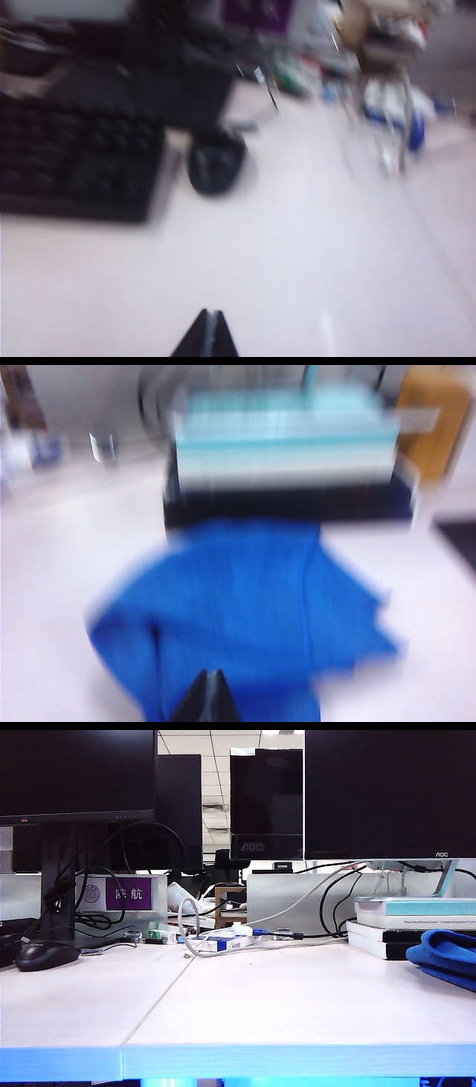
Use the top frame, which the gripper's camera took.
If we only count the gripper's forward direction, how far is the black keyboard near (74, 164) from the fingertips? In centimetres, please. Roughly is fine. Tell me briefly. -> Estimated 20 centimetres.
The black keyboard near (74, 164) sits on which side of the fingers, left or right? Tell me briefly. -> My answer: left.
